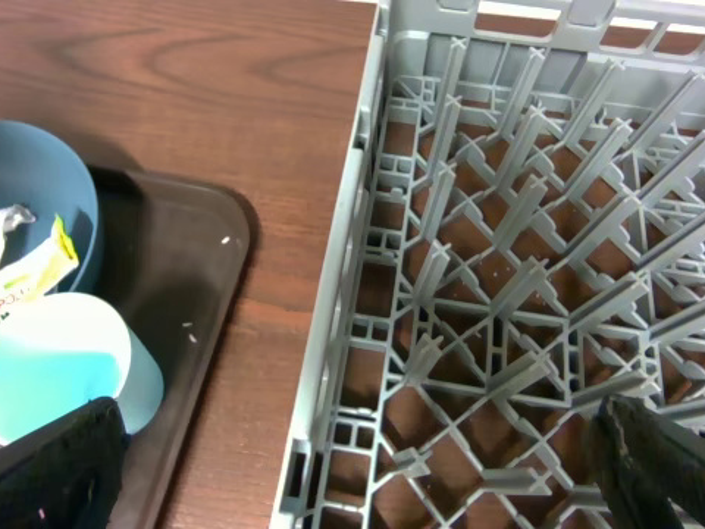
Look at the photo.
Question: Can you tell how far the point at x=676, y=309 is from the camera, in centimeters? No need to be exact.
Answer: Around 33 cm.

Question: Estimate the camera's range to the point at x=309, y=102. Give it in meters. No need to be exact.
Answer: Somewhere near 0.42 m.

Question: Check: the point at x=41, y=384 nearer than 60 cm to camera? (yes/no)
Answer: Yes.

